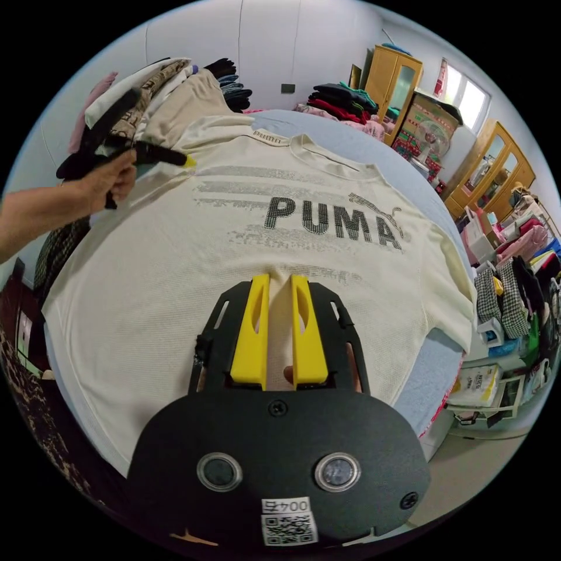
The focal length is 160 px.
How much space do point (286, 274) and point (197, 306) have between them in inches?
4.37

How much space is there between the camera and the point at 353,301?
183 mm

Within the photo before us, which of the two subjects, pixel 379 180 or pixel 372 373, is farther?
pixel 379 180

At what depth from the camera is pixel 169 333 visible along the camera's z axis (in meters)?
0.159

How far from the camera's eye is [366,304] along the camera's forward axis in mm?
183

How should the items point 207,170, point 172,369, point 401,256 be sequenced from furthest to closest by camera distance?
point 207,170 → point 401,256 → point 172,369

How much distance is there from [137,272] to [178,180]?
22.0cm

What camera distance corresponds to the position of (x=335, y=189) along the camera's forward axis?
26.5 cm

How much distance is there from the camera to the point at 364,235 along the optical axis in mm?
226

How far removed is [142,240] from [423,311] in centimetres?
44.5

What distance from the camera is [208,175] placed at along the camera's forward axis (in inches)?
10.62

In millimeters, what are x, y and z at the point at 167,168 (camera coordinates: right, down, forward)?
(-278, -289, 283)

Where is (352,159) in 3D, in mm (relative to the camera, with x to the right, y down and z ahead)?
(196, -338, 338)

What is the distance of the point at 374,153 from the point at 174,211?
0.604 m

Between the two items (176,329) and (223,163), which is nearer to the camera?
(176,329)

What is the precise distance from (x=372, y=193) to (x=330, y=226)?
162 millimetres

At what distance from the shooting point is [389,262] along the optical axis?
0.686 ft

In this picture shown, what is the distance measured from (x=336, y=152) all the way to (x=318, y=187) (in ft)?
0.721

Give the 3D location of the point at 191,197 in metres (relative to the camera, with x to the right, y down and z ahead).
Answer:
(-0.157, -0.157, 0.242)

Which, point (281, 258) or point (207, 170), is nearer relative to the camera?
point (281, 258)

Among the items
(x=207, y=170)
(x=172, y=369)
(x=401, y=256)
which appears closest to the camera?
(x=172, y=369)

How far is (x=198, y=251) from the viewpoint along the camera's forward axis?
0.658 ft

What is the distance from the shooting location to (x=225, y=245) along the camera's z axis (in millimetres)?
206
